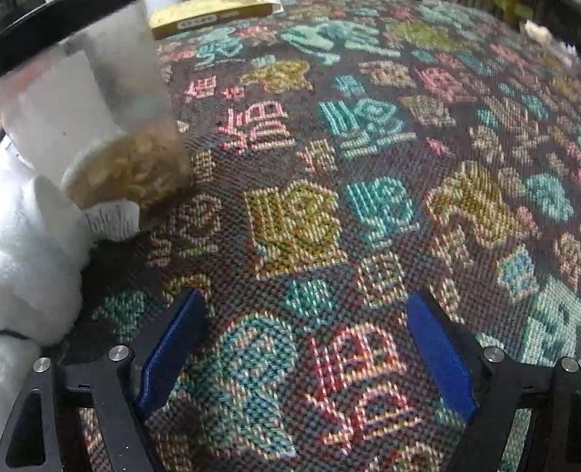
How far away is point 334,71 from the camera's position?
217 mm

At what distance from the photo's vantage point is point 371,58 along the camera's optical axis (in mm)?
231

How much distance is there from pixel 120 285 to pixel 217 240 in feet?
0.17

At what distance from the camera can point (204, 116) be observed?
18.9cm

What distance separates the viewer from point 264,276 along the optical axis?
0.12 meters

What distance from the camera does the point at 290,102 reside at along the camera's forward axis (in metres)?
0.19

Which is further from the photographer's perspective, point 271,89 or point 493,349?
point 271,89

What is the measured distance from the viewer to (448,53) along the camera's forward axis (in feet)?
0.81

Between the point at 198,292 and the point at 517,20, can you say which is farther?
the point at 517,20

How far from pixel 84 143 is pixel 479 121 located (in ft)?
0.80

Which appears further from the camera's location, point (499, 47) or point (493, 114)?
point (499, 47)

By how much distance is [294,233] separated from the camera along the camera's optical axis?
13.5cm

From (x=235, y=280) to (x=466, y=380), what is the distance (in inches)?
3.73

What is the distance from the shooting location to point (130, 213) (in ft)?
0.40

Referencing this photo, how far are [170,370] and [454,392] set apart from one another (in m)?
0.08

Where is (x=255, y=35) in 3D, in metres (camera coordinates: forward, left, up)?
(0.270, 0.041, 0.216)

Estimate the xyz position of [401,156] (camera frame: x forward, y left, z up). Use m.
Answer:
(0.157, -0.064, 0.045)

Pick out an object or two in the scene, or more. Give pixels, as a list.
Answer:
- black-lidded clear jar [89, 96]
